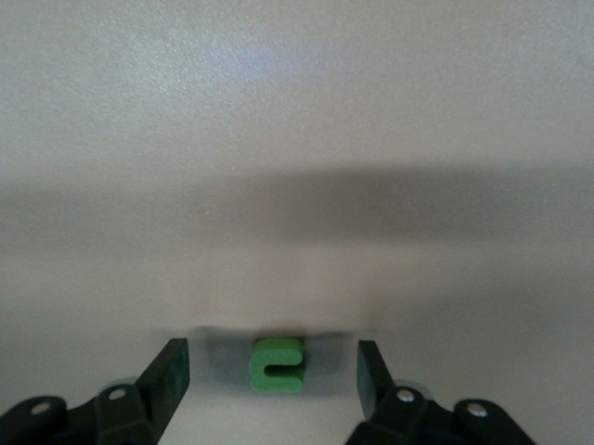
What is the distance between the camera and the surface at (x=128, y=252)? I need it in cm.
15.8 centimetres
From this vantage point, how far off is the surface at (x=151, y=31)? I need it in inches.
5.4 inches
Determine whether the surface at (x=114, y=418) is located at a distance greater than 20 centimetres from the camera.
no
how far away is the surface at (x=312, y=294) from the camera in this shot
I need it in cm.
15.8 centimetres
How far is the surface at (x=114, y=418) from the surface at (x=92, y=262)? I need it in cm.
8.1 centimetres
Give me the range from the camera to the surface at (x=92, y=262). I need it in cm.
16.0 centimetres
